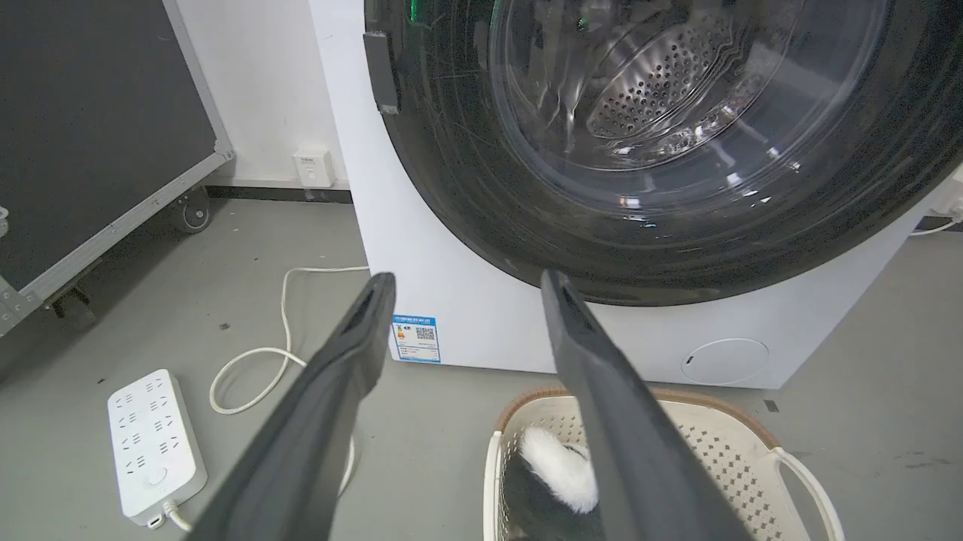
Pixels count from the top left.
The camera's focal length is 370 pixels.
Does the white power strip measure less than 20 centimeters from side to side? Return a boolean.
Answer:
True
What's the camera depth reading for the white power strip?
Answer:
~46.6 centimeters.
